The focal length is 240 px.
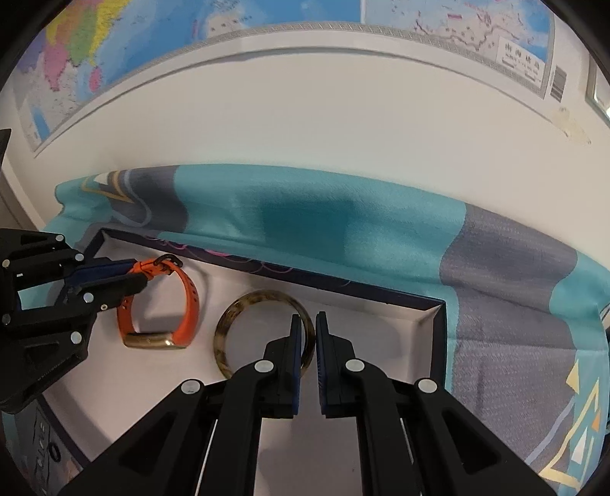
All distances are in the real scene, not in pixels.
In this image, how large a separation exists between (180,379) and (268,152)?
177 mm

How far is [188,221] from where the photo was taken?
0.738 ft

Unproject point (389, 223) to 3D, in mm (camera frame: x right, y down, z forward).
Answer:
(63, -19, 169)

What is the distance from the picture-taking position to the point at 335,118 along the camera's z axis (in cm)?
14.3

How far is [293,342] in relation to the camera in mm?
90

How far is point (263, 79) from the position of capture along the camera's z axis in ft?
0.43

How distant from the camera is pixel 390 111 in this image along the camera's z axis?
128 millimetres

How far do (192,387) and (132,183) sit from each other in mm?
252

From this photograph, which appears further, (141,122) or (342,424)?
(141,122)

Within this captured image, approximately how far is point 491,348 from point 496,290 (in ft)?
0.23

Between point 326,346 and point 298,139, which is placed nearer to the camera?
point 326,346

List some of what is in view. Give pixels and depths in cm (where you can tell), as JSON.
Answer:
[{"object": "pale wall", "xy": [304, 125], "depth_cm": 15.2}, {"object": "coloured map", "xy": [113, 45]}]

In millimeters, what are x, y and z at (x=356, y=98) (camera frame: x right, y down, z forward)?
(33, -98, 128)

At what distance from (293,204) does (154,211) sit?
17.6cm

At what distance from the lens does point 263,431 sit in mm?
99

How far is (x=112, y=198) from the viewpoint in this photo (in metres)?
0.24

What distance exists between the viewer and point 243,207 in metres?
0.19

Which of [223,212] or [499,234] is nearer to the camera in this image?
[499,234]
